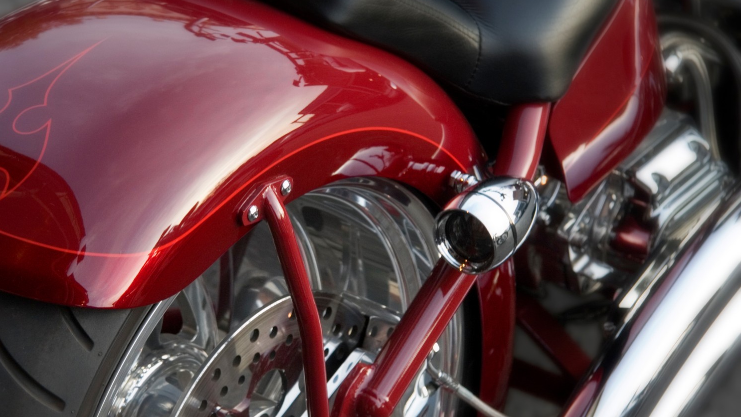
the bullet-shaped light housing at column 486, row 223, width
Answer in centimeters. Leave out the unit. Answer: 6.2
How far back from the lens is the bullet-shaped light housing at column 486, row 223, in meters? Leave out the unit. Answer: 1.097
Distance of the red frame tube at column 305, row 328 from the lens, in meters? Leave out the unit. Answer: 1.066
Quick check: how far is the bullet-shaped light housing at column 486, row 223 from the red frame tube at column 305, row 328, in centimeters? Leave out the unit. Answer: 16.2
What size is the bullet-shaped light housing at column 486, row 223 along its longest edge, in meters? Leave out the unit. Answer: 0.089
